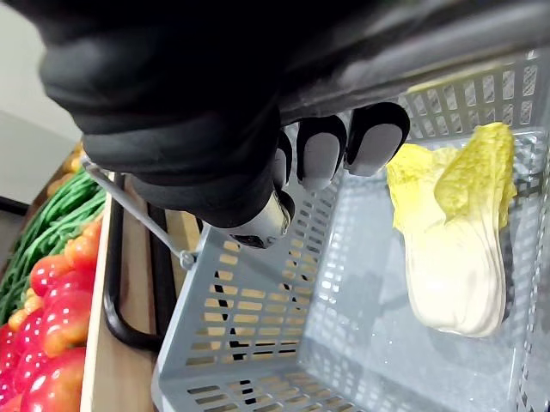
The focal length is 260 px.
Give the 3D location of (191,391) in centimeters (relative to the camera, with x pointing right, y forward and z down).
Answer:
(-6.5, 21.9, 15.2)

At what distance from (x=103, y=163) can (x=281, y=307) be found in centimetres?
28.2

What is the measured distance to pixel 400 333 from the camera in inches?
10.50

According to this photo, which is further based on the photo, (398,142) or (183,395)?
(183,395)

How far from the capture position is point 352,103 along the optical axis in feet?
0.218

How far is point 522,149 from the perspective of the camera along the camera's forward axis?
0.246 m

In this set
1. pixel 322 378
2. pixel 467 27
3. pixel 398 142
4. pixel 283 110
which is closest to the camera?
pixel 467 27

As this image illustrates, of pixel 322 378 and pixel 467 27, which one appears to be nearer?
pixel 467 27

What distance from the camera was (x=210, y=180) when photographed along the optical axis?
6.6 centimetres

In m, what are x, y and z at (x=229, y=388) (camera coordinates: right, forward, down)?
(-0.036, 0.239, 0.162)

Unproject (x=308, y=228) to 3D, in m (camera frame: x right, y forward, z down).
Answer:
(0.052, 0.326, 0.019)

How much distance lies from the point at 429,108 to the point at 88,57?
0.994 ft

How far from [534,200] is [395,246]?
12.6 centimetres

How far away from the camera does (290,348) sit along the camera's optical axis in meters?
0.319

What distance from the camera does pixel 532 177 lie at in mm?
238

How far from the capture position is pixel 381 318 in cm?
28.2

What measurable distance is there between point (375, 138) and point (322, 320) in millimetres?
277

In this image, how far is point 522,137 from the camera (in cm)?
24.8

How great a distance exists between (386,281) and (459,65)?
27.7 cm

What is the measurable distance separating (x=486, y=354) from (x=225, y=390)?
0.763 ft

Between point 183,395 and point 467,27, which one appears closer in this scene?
point 467,27

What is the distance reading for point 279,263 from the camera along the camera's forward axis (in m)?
0.300

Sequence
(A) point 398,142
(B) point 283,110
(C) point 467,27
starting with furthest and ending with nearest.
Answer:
(A) point 398,142
(B) point 283,110
(C) point 467,27
